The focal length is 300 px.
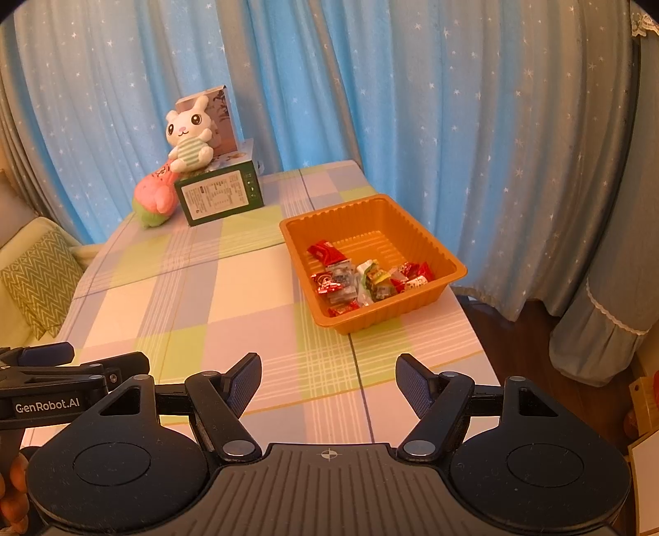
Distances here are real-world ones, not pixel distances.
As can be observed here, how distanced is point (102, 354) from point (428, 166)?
1016mm

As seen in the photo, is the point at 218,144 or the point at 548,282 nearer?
the point at 218,144

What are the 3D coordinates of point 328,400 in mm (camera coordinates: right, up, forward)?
(1, -138, 356)

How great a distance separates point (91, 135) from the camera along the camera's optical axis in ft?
3.02

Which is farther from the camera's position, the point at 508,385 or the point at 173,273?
the point at 173,273

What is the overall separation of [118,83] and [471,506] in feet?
4.28

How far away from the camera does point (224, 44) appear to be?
2.174ft

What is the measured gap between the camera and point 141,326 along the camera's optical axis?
49.1 centimetres

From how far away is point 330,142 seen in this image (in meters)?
0.95

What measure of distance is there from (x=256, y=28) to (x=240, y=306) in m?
0.81

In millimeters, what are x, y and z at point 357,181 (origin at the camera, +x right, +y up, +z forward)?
(80, 275, 789)

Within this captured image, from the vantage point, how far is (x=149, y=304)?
533 millimetres

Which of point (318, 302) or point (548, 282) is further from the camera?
point (548, 282)

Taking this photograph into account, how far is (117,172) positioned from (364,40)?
3.612 ft

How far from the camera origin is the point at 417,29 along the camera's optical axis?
0.62 meters

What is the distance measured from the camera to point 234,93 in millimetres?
778

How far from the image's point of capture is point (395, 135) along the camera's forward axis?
3.016ft

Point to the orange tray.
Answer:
(416,305)
